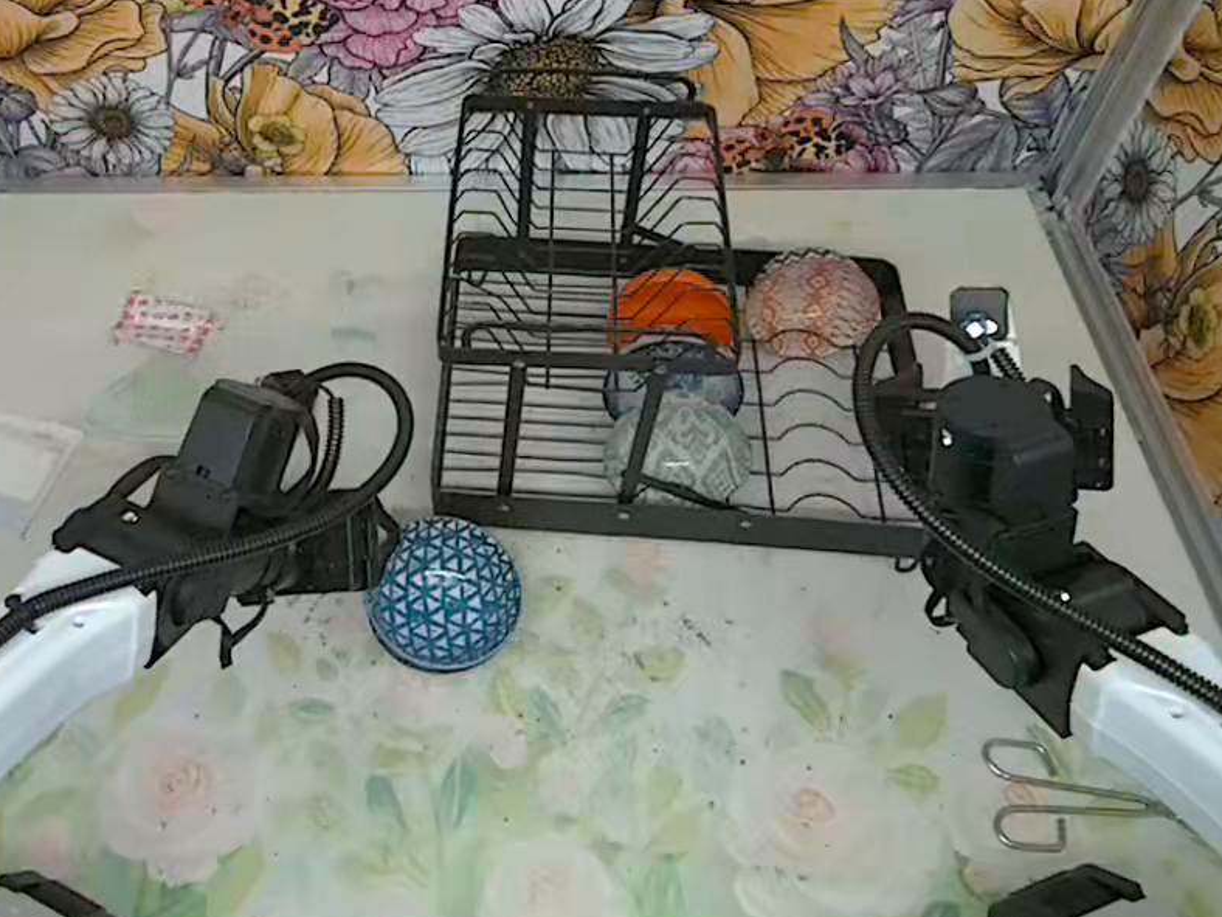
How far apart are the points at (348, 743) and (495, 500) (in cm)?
21.1
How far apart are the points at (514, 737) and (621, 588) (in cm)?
14.8
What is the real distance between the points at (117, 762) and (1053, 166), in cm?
109.0
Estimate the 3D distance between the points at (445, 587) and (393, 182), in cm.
49.8
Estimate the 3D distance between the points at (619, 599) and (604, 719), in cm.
9.9
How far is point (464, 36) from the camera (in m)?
1.135
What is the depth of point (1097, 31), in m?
1.148
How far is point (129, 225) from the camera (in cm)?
121.3
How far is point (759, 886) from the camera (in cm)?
81.2
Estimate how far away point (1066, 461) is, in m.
0.606
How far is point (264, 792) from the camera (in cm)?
85.0
